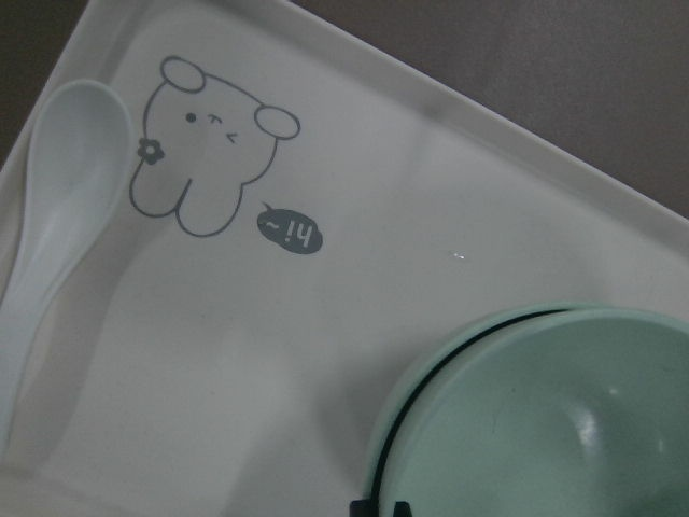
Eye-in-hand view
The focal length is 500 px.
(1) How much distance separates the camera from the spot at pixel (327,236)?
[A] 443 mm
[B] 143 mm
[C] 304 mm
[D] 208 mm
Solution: D
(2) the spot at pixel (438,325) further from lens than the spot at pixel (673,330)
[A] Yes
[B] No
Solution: A
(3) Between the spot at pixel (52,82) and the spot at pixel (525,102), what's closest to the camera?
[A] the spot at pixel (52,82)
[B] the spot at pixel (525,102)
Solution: A
